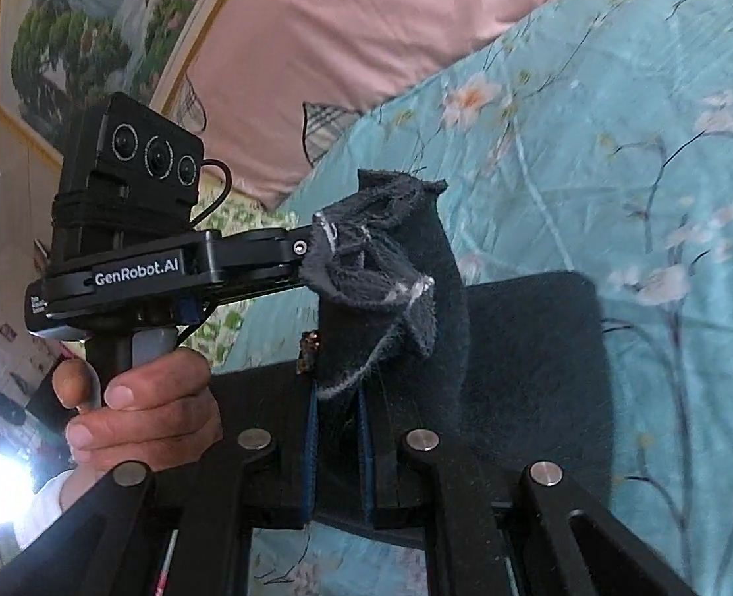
The 3D distance between the pants at (x=404, y=283) and the spot at (x=20, y=349) comes to 3.459 m.
From the look of it, the pants at (x=404, y=283) are 0.097 m from the camera.
Ranking the spot at (x=271, y=465) and the spot at (x=417, y=127) by depth, the farther comes out as the spot at (x=417, y=127).
Taking depth into account, the spot at (x=382, y=515) and the spot at (x=209, y=466) are 0.034 m apart.
The spot at (x=66, y=35) sits deeper in the scene than the spot at (x=382, y=515), by 0.799 m.
Straight-line distance, the spot at (x=417, y=127) to the spot at (x=271, y=465): 0.581 m.
